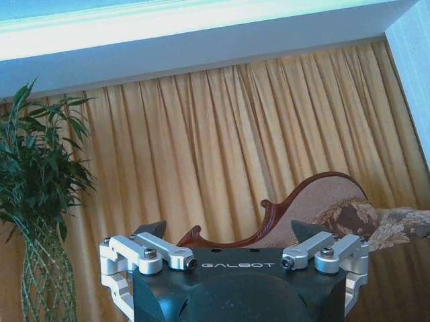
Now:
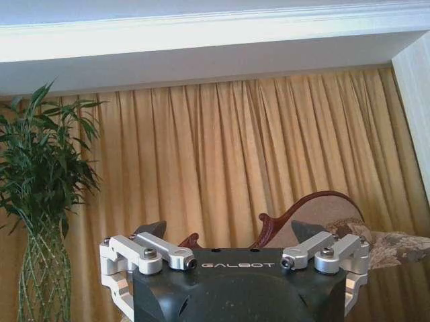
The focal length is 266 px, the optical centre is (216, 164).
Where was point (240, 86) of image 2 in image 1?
[231, 72]
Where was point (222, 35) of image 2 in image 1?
[208, 18]
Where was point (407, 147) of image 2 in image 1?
[405, 121]
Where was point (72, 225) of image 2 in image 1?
[71, 227]
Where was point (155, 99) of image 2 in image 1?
[145, 92]
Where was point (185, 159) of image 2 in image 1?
[181, 152]
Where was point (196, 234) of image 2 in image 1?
[198, 226]
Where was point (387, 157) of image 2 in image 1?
[385, 134]
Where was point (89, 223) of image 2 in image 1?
[89, 224]
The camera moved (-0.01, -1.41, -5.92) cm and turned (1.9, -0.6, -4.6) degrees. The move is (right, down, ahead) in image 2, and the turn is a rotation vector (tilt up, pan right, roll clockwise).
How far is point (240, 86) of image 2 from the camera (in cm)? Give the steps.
Same point in image 1: (231, 72)
Lens distortion: small
Without the rotation = (231, 72) rotated by (-1.9, 0.6, 4.6) degrees = (241, 83)
Shift in y = 83 - 86 = -3 px, too small to triangulate
Depth by eye ~ 281.3 cm
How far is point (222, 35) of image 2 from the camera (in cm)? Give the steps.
Same point in image 1: (208, 18)
Lens distortion: small
Without the rotation = (208, 18) rotated by (-1.9, 0.6, 4.6) degrees = (222, 29)
Shift in y = 29 - 35 = -6 px, too small to triangulate
Depth by eye ~ 200.7 cm
